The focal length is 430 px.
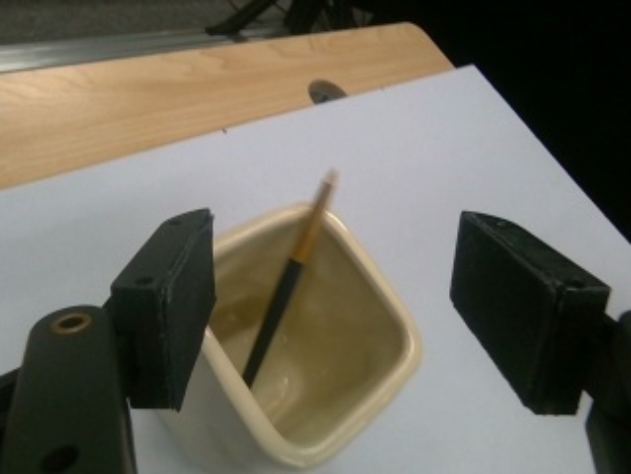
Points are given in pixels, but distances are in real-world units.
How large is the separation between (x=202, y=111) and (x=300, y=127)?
83mm

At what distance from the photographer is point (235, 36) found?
1485 mm

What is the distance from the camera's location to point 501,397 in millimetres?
327

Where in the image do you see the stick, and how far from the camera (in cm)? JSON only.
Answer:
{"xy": [288, 283], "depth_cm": 17.8}

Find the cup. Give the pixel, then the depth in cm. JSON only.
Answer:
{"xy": [308, 364], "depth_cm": 23.5}

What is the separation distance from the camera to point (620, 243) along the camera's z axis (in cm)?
52.4

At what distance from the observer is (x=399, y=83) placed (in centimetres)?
50.9

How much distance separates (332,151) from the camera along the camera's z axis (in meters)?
0.370

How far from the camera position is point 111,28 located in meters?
1.237

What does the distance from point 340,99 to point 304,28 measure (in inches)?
54.10

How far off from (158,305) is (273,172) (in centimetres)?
26.5

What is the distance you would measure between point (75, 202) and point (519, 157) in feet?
1.546

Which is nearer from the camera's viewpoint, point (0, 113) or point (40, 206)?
point (40, 206)

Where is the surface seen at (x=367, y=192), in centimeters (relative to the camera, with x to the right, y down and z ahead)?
(4.4, -3.8, 36.6)

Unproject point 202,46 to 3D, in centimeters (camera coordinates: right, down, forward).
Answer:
(-36.9, -61.7, 136.5)

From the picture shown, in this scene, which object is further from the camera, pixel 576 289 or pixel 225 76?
pixel 225 76

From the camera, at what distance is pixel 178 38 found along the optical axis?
4.386 ft

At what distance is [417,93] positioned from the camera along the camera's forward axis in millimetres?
477

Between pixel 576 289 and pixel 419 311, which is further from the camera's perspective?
pixel 419 311
